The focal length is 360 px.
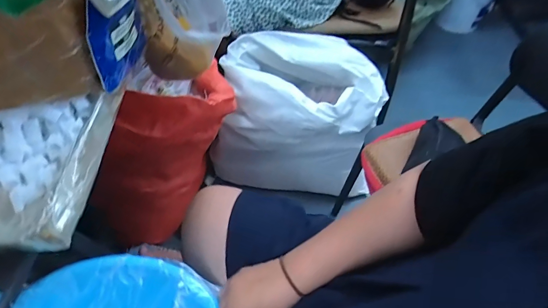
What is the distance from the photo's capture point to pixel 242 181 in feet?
4.00

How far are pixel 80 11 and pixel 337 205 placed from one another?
2.938ft

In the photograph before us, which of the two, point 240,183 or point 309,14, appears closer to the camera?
point 309,14

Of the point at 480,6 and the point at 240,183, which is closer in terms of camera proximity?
the point at 240,183

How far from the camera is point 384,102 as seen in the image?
0.96 meters

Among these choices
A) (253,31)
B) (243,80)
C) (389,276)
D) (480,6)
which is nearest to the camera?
(389,276)

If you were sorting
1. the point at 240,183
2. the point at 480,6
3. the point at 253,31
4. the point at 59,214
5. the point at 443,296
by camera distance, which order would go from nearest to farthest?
the point at 443,296 → the point at 59,214 → the point at 253,31 → the point at 240,183 → the point at 480,6

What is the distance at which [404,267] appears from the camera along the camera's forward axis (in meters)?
0.33

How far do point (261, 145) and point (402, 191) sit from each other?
2.153 feet

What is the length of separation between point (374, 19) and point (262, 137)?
50.6 cm

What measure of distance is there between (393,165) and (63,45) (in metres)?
0.62

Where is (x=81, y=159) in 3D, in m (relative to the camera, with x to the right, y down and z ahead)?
(-0.236, 0.007, 0.442)

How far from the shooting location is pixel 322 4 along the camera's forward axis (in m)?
1.10

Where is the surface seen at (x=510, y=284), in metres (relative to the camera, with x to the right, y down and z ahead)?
(0.150, 0.083, 0.229)

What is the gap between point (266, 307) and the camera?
458 mm

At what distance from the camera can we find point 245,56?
104.0 cm

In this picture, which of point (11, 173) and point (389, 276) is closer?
point (389, 276)

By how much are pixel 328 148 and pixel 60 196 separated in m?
0.80

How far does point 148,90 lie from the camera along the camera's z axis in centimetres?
88.9

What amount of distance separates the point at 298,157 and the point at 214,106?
1.391ft

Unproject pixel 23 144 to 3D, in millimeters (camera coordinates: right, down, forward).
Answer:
(-309, -11, 444)

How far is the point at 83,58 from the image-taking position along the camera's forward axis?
1.461 ft

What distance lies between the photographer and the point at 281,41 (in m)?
1.04
